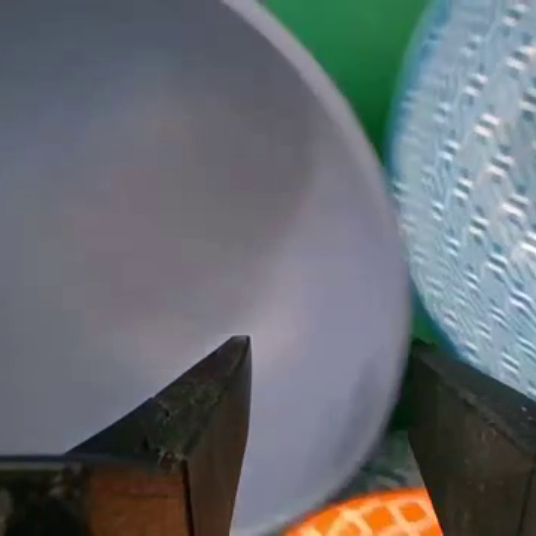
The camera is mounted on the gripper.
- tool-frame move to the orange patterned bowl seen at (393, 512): 22 mm to the right; 57 mm down; 10 mm forward
